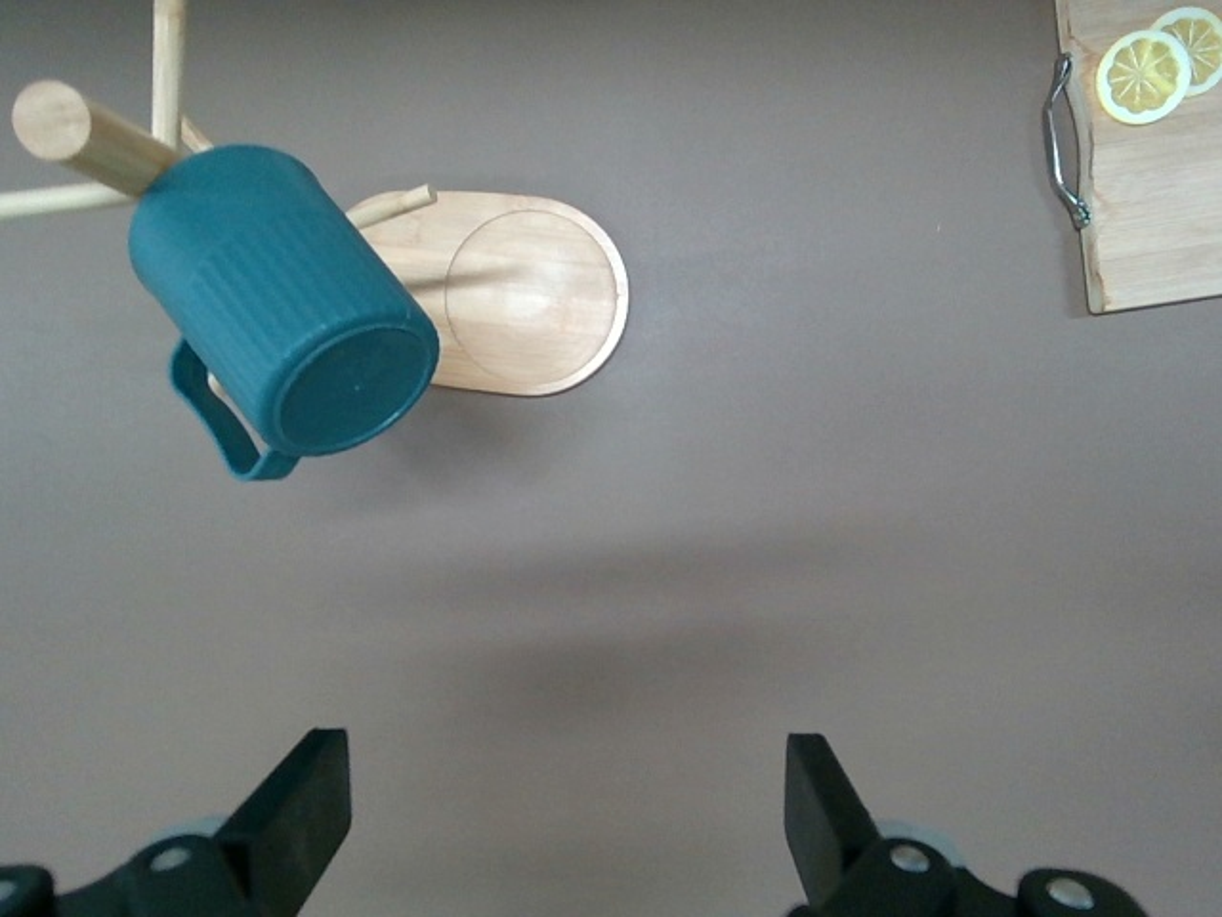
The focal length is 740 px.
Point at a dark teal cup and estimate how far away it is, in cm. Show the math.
Pixel: (281, 300)
Edges: (175, 167), (362, 442)
Span in the image = sqrt((362 - 175)^2 + (442 - 167)^2) = 333 px
True span ≈ 12.1 cm
Distance = focal length * true span / span in the image = 740 * 12.1 / 333 = 26.9 cm
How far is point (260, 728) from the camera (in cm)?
54.4
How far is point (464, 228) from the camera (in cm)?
51.0
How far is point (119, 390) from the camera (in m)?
0.525
